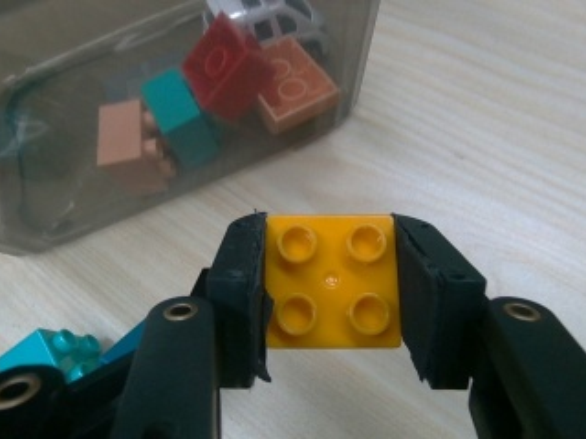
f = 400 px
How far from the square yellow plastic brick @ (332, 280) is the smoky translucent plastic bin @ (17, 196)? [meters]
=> 0.124 metres
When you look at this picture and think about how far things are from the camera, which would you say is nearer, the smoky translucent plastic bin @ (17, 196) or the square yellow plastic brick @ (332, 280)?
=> The square yellow plastic brick
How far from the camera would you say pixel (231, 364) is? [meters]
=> 0.075 metres
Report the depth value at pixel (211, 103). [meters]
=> 0.144 metres
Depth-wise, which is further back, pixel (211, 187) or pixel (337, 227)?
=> Pixel (211, 187)
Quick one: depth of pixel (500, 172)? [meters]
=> 0.186 metres
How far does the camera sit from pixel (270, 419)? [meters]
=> 0.155 metres
